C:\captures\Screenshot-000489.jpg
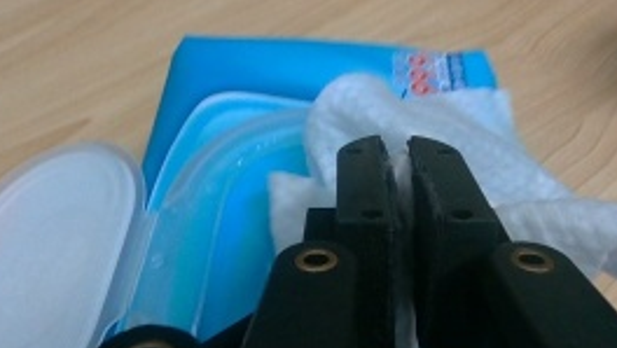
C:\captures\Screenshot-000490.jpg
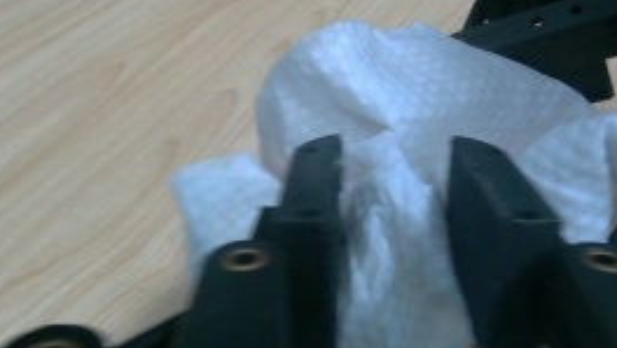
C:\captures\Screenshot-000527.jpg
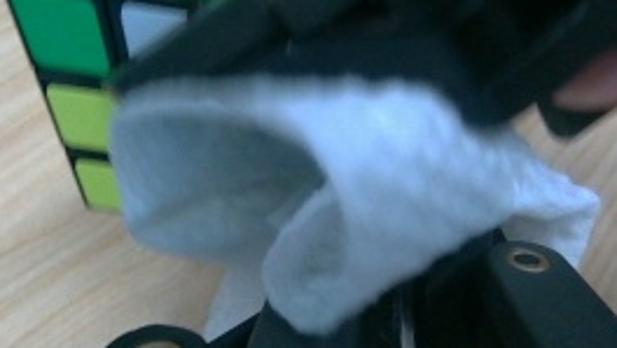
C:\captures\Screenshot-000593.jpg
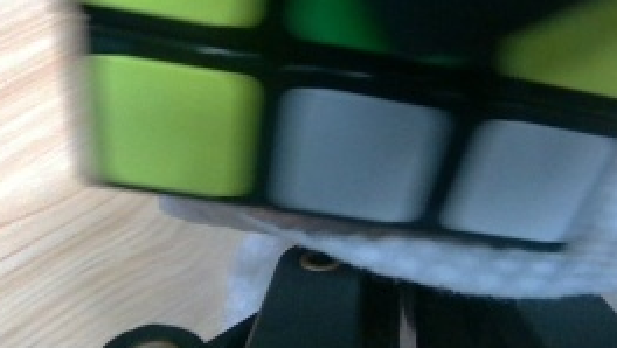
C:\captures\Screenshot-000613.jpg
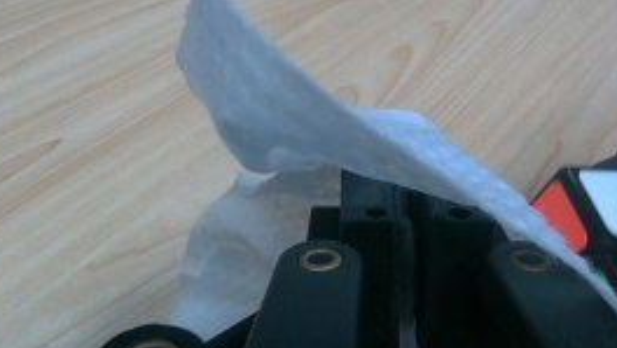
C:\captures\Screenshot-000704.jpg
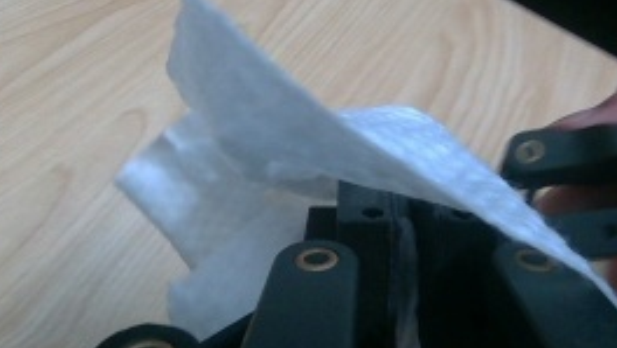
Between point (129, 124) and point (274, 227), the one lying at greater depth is point (129, 124).
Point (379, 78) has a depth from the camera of 28.4 cm.
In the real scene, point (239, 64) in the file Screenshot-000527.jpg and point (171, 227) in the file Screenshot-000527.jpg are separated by 3.7 cm, point to point.
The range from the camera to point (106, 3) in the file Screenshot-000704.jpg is 26.4 cm.
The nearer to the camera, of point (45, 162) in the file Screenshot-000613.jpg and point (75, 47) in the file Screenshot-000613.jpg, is point (45, 162) in the file Screenshot-000613.jpg.
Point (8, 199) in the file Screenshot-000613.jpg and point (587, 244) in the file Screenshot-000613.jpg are 19.0 cm apart.
